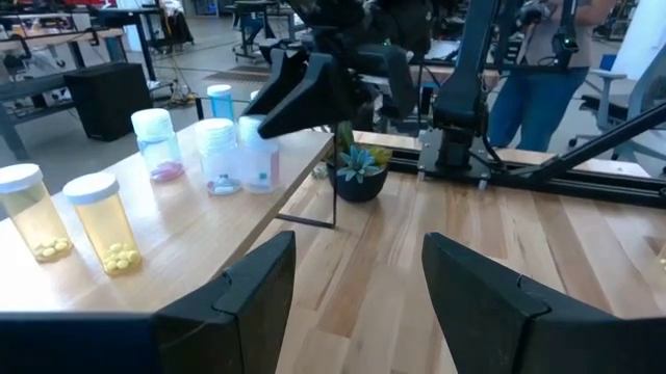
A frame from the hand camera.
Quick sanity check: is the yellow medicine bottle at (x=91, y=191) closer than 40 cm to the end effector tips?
Yes
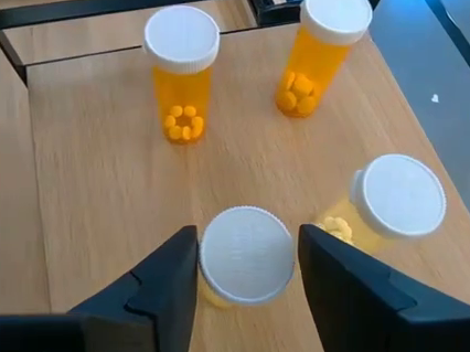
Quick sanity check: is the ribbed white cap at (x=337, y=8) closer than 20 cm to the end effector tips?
Yes
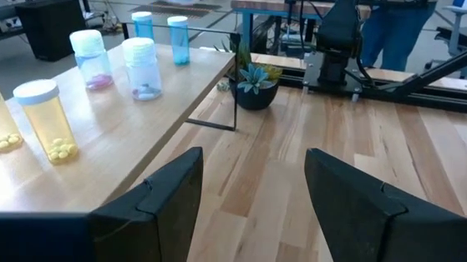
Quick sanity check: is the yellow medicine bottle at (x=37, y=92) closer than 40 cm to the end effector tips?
Yes
